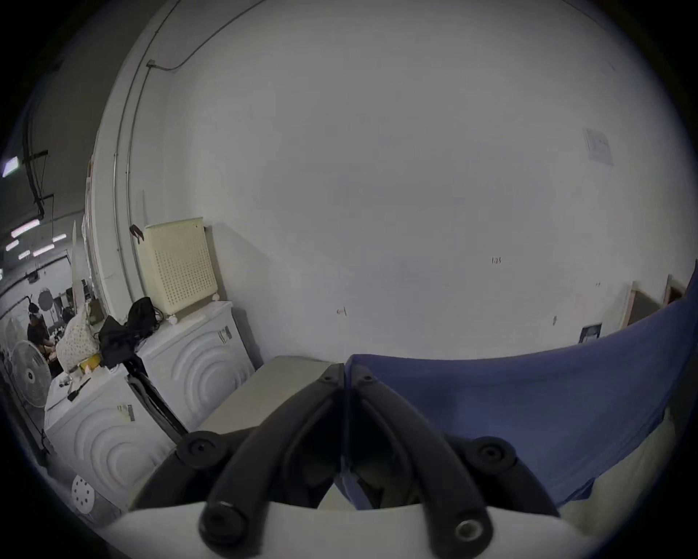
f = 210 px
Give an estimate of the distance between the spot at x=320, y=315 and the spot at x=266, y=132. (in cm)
Approximately 90.1 centimetres
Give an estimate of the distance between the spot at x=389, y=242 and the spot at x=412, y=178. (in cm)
Approximately 25.1 centimetres
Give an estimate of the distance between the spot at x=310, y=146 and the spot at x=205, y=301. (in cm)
Approximately 96.0 centimetres
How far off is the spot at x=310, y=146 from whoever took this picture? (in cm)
Approximately 71.2 centimetres
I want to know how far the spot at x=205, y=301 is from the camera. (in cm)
Approximately 96.9 centimetres
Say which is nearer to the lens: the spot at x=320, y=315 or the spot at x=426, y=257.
The spot at x=426, y=257
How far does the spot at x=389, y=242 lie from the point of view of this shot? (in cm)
Approximately 74.2 centimetres
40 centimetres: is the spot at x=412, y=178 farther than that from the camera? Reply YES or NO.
YES
